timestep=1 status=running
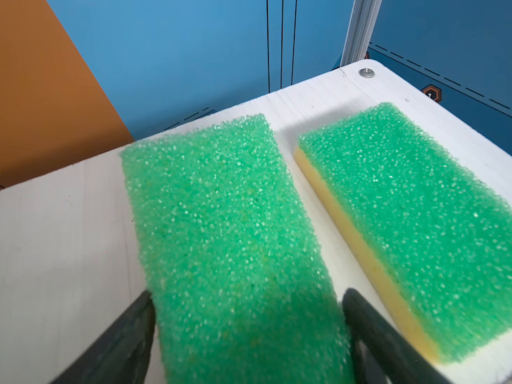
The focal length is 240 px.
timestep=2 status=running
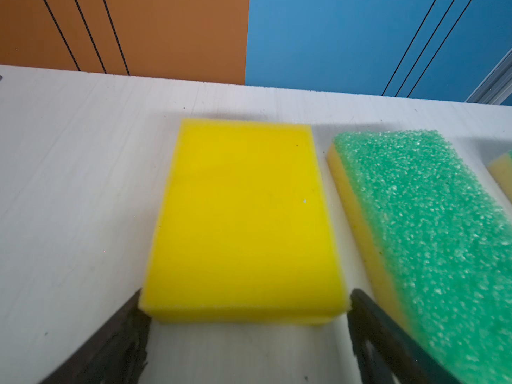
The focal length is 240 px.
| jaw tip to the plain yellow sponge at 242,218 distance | 3.3 centimeters. |
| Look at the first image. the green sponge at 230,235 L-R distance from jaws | 0.7 centimeters to the left. |
